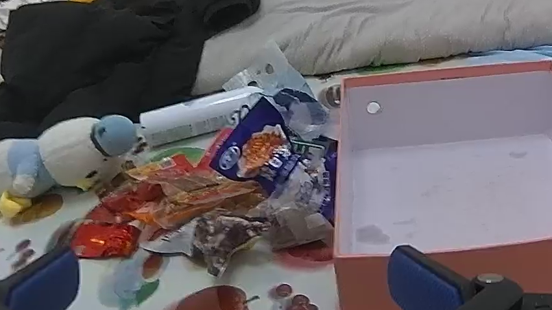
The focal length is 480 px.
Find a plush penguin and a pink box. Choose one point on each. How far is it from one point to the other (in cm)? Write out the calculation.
Plush penguin: at (80, 151), depth ≈ 69.0 cm
Pink box: at (491, 169), depth ≈ 56.4 cm
Gap in the image plane ≈ 56.4 cm
Depth gap = 69.0 - 56.4 = 12.6 cm
Straight-line distance = √(gap in the image plane² + depth gap²) = √(56.4² + 12.6²) = 57.8 cm
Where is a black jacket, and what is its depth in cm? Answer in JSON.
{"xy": [123, 52], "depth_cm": 91.3}
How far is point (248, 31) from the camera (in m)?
0.944
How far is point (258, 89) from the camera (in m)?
0.793
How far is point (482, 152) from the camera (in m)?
0.597
